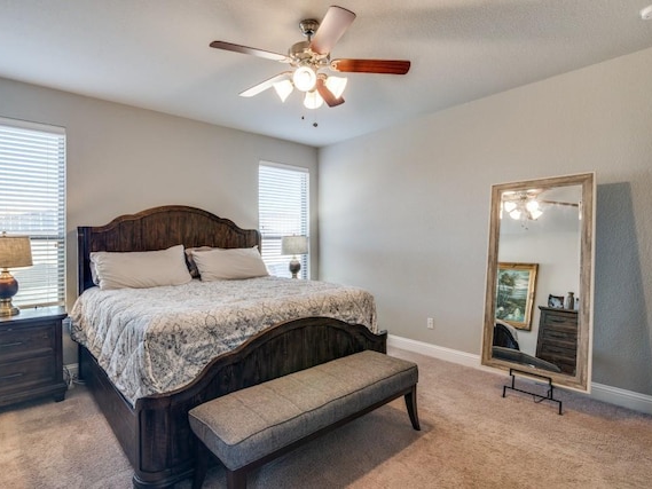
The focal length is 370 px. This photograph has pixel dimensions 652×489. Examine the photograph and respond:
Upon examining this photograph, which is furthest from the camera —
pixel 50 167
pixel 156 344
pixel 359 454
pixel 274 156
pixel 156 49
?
pixel 274 156

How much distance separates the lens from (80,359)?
10.6 ft

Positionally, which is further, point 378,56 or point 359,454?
point 378,56

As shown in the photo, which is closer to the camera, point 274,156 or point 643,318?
point 643,318

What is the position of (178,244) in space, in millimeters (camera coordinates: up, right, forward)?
(0, -1601, 3929)

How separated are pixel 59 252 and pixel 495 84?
167 inches

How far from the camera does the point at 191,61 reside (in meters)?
2.76

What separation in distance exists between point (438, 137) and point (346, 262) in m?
1.95

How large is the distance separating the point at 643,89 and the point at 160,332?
144 inches

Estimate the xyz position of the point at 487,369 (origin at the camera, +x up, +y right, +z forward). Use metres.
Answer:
(-1.19, 1.54, 3.54)

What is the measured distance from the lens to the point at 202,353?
194cm

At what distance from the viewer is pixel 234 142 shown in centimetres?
449

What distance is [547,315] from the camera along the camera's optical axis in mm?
2983

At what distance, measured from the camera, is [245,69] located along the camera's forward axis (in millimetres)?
2891

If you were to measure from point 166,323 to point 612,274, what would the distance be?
126 inches

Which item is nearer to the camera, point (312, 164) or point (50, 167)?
point (50, 167)

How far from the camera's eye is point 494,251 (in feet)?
10.8

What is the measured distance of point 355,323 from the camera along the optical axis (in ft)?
8.91

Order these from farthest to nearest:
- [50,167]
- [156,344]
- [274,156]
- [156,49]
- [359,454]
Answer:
[274,156], [50,167], [156,49], [359,454], [156,344]

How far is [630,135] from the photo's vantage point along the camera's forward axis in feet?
9.22

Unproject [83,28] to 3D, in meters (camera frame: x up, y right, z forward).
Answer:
(1.38, -1.55, 2.31)

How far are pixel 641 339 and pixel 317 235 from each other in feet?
12.1

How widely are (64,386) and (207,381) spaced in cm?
172
